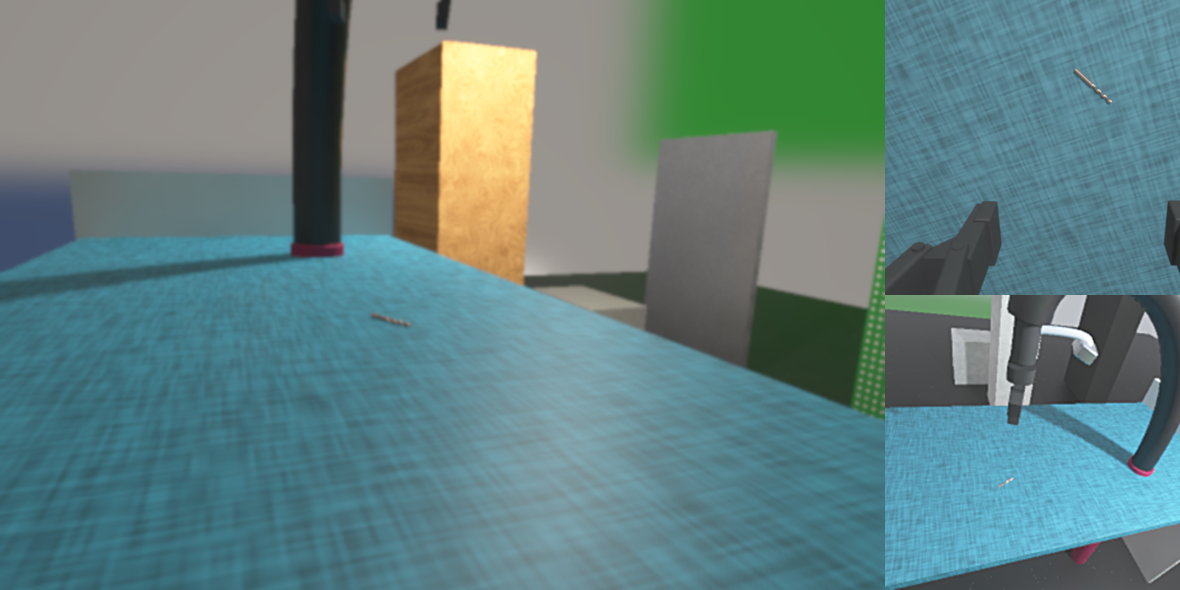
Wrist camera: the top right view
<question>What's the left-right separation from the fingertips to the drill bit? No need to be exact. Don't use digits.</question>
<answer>right: one centimetre</answer>
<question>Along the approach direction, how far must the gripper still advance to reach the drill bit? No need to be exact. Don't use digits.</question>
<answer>twenty-five centimetres</answer>
